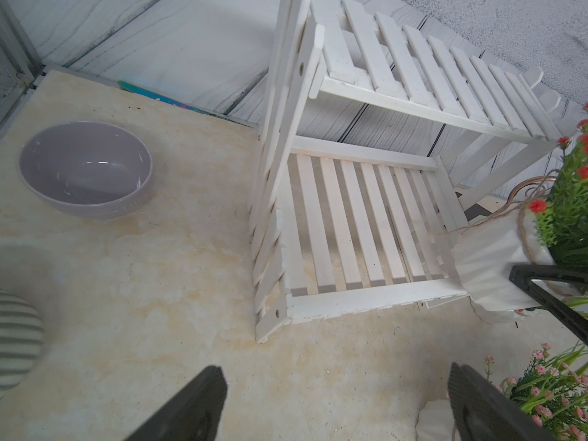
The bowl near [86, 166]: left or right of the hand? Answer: left
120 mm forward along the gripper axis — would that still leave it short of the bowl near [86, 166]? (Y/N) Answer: Y
